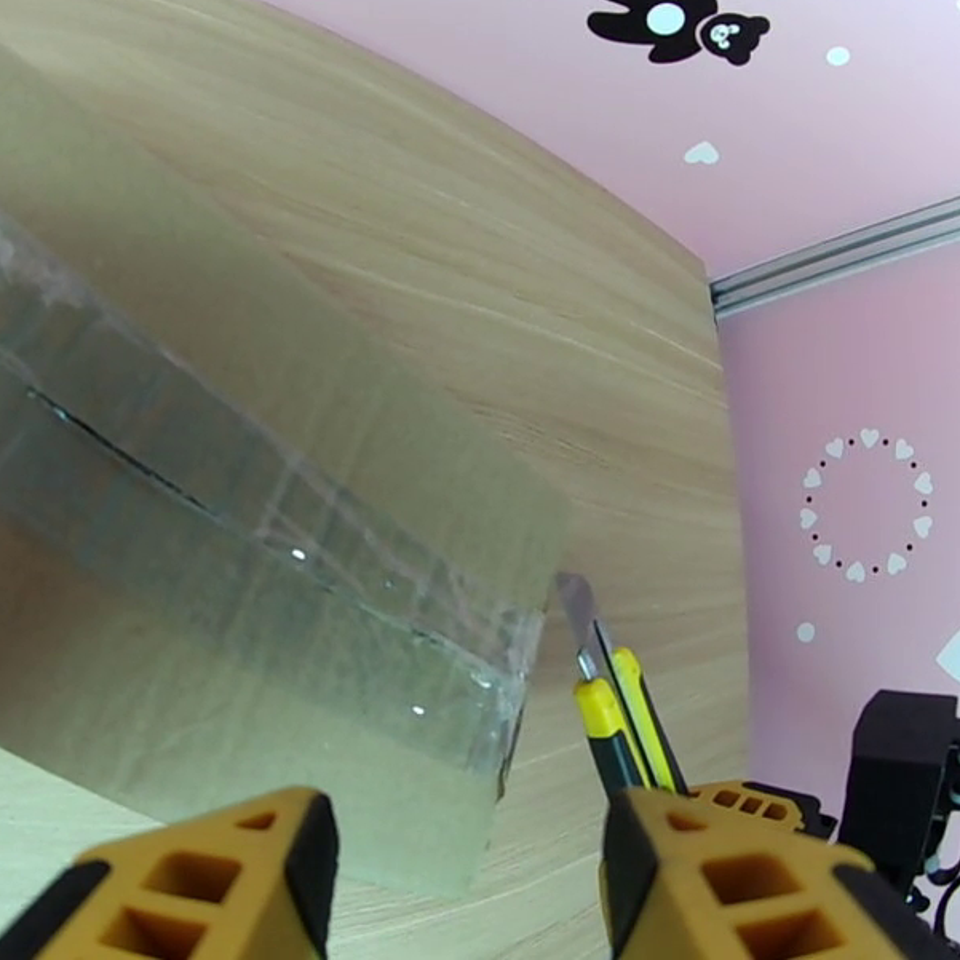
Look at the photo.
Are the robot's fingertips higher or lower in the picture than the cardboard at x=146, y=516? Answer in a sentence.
In the picture, the robot's fingertips appear lower than the cardboard at x=146, y=516.
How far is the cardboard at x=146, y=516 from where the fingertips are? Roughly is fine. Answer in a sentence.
The Euclidean distance from the gripper fingertips to the cardboard is 3 inches.
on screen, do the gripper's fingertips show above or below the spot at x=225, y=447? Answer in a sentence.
In the image, the gripper's fingertips are below the spot at x=225, y=447.
